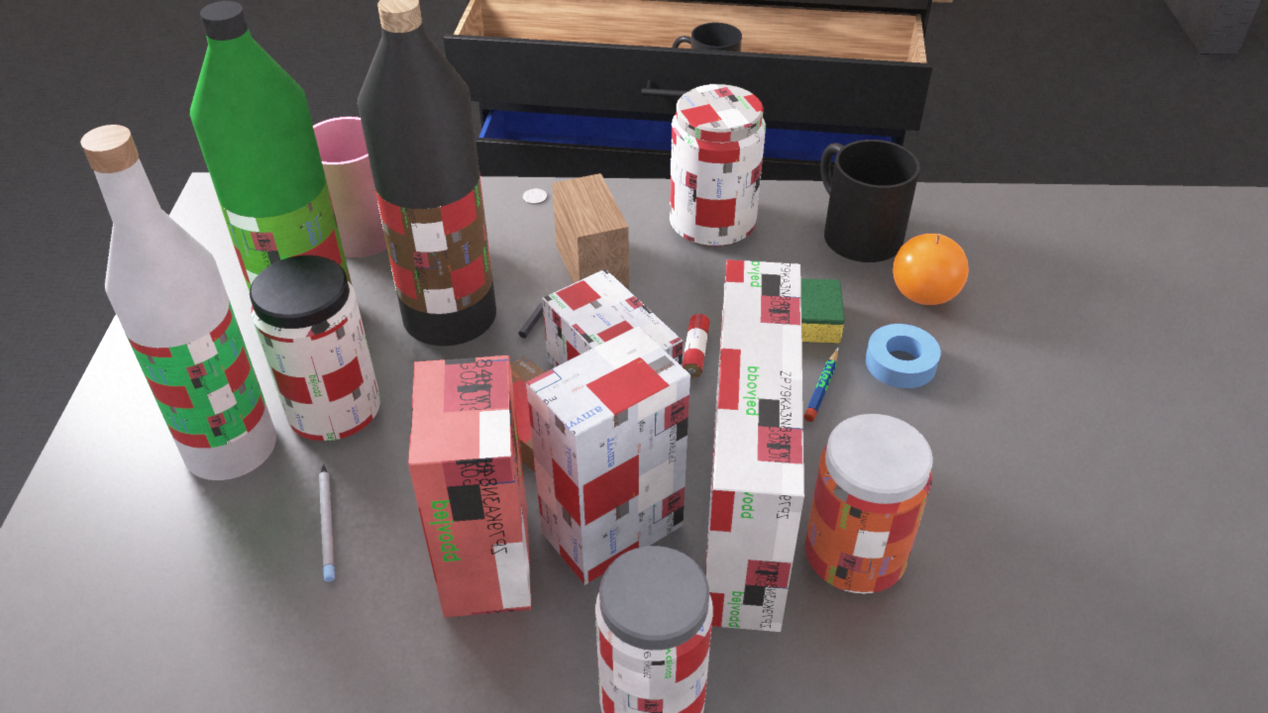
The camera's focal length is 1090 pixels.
Question: Depth of the bottle seen at x=178, y=321 from the viewer?
Answer: 76.4cm.

Question: how about the pen seen at x=326, y=526, is it farther than 37cm from the camera
Answer: Yes.

Question: Roughly how far is the pen seen at x=326, y=526 from the bottle seen at x=178, y=321 in the actual scene?
Answer: 19.1cm.

Question: Which one is deeper in the image, the box seen at x=756, y=447 or pixel x=857, y=217?
Answer: Pixel x=857, y=217.

Question: Work out how far the jar seen at x=315, y=347 is from pixel x=896, y=205.
Answer: 54.7cm.

Question: I'm checking: the jar seen at x=315, y=347 further than 100cm from the camera?
Answer: No.

Question: In three-dimensional space, how far apart are pixel x=658, y=576 and the box seen at x=756, y=447?
Answer: 10.8cm.

Question: Estimate depth: pixel x=7, y=650.
Answer: 77.3cm.

